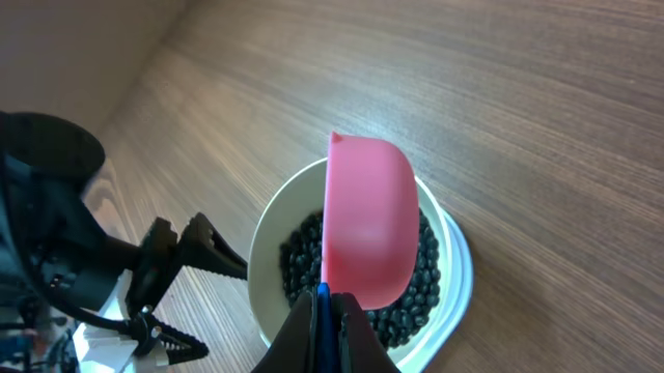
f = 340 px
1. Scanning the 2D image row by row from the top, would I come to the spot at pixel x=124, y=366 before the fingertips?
no
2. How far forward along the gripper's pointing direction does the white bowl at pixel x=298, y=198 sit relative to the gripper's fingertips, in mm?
193mm
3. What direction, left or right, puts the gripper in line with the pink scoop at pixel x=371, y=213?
right
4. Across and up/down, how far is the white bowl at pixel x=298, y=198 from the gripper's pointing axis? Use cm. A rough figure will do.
3cm to the left, then 6cm down
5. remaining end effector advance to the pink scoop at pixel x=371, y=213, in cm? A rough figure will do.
4cm
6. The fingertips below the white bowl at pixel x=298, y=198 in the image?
yes
